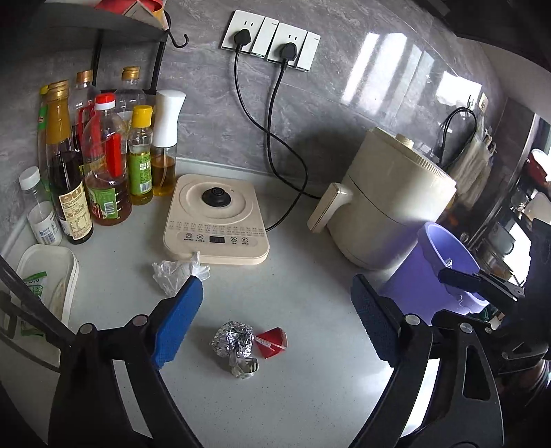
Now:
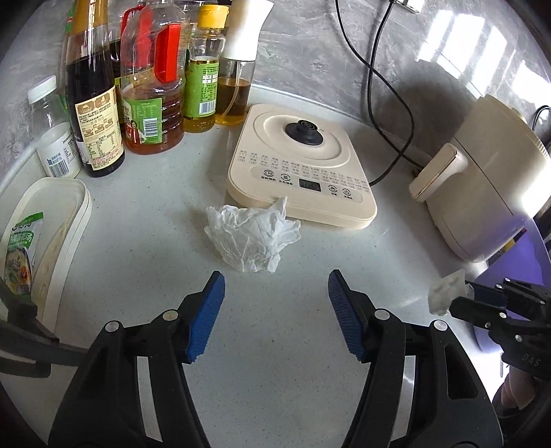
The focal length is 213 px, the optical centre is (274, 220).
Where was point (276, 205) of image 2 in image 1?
[193, 257]
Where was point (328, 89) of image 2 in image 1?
[237, 154]
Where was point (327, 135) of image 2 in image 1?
[235, 195]
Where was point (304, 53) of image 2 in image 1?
[215, 128]
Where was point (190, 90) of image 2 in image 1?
[133, 175]
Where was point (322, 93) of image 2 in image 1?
[233, 158]
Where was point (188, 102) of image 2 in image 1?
[132, 184]
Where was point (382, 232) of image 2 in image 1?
[281, 263]
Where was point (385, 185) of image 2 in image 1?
[288, 224]
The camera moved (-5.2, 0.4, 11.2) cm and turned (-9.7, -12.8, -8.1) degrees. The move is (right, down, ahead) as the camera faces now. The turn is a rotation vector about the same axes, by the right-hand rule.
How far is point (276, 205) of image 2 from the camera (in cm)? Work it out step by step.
In image 1: (193, 257)
Lens distortion: too large to triangulate
Estimated depth: about 18.8 cm
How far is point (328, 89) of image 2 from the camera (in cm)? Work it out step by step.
In image 1: (237, 154)
Lens distortion: too large to triangulate
Estimated depth: about 30.8 cm
